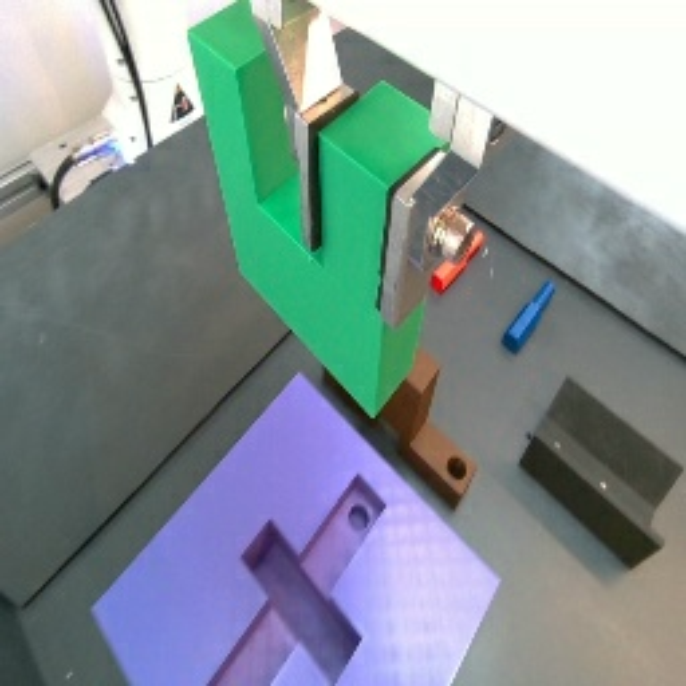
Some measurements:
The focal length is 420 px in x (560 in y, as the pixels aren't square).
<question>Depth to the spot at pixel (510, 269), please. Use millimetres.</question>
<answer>576 mm.</answer>
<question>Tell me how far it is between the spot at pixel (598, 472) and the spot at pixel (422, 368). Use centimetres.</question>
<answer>21.8 cm.</answer>
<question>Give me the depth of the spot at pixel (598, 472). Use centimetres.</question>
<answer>42.8 cm.</answer>
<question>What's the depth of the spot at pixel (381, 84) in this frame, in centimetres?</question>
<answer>14.4 cm.</answer>
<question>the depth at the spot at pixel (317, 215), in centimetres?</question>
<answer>15.4 cm.</answer>
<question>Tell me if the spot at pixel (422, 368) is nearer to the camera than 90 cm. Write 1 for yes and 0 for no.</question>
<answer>1</answer>
